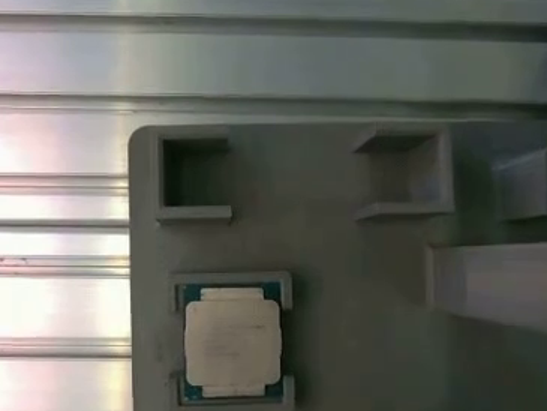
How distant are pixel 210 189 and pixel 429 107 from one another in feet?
0.383

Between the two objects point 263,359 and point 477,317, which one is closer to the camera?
point 477,317

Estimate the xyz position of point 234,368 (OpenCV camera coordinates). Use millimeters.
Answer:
(-18, 73, 262)

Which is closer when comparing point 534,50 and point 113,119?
point 113,119

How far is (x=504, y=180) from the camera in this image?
0.949ft

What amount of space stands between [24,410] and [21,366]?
0.021 metres

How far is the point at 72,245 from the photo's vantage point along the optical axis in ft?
0.918

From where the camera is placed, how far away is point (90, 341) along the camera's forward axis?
0.277 metres

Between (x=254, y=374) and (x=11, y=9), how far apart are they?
21.1cm

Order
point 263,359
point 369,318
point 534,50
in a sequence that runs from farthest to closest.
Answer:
1. point 534,50
2. point 369,318
3. point 263,359

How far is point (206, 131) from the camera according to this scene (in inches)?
10.07

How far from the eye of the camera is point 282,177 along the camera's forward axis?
286 mm

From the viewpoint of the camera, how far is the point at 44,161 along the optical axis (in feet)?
0.924

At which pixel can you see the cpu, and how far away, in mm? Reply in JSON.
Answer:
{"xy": [234, 336], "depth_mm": 263}

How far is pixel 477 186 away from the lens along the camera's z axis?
0.296 m

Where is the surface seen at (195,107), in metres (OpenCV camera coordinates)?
(-0.039, -0.048, 0.293)

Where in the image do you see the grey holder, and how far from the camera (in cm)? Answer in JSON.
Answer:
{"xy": [378, 321], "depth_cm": 28.6}

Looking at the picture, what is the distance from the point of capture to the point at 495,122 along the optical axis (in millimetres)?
301

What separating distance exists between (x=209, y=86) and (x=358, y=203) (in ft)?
0.303
